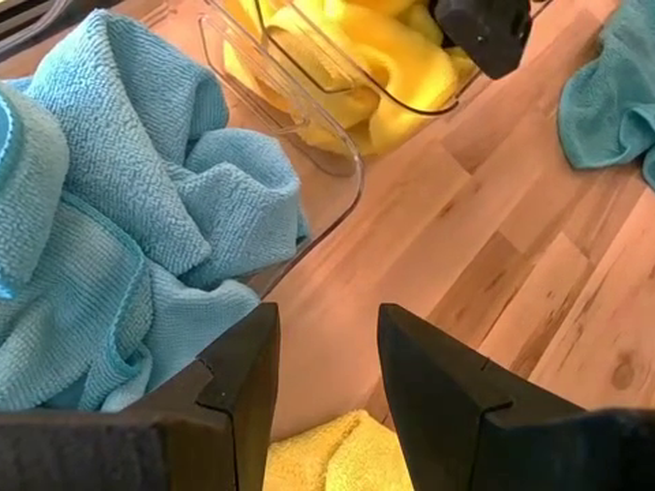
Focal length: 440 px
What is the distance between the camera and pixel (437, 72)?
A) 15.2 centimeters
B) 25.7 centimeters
B
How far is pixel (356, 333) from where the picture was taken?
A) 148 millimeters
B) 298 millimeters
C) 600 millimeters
B
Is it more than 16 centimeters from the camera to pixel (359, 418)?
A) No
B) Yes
B
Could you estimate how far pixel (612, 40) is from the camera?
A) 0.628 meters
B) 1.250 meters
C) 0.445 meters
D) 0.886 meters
C
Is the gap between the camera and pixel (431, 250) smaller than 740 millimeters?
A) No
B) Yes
B
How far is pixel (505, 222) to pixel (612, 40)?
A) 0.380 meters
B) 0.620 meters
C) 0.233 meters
C
